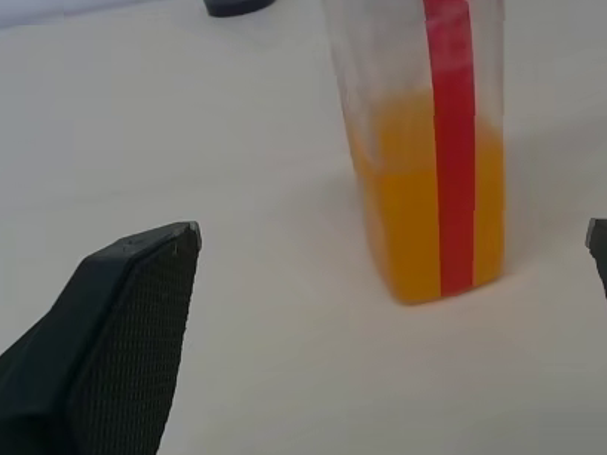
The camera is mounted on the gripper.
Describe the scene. A clear container partly filled with orange liquid stands on a pale surface, with a red stripe running down its side. Dark gripper fingers show at the left and right edges, and part of a black object is visible at the top.
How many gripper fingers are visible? Two gripper fingers are visible.
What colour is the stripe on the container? The stripe is red.
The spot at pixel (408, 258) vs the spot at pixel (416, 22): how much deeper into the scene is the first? Around 4.7 cm.
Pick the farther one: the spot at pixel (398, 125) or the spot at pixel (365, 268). The spot at pixel (365, 268).
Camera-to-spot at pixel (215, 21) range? Around 55.7 cm.
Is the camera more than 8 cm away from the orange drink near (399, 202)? Yes.
